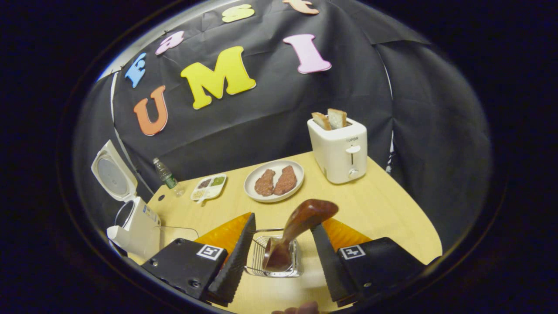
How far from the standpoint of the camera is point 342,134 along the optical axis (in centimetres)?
29.6

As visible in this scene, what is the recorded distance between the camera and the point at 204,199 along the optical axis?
1.470ft

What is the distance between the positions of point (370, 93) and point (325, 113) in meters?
0.312

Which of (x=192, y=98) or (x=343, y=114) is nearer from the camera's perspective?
(x=343, y=114)

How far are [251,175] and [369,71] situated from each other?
2.818 ft

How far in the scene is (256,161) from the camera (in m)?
0.730

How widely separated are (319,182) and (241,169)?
0.356m

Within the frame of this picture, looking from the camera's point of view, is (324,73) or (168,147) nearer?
(324,73)

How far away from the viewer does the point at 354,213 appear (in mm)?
266

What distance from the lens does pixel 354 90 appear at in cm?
56.8

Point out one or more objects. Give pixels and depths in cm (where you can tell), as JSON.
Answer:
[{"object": "wire chopstick holder", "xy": [273, 257]}, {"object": "toaster", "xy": [338, 150], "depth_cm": 30.8}, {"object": "wooden spoon", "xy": [296, 229]}]

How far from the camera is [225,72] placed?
0.516 m

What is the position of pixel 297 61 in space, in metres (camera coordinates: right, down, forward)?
(0.079, -0.534, 0.511)

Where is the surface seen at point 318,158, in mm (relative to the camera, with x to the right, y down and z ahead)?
(122, -4, 454)

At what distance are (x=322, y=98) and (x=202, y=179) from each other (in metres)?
0.739

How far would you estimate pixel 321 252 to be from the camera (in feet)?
0.278

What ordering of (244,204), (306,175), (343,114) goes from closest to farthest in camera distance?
(343,114) → (244,204) → (306,175)

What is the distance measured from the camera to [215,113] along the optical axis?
0.606 meters
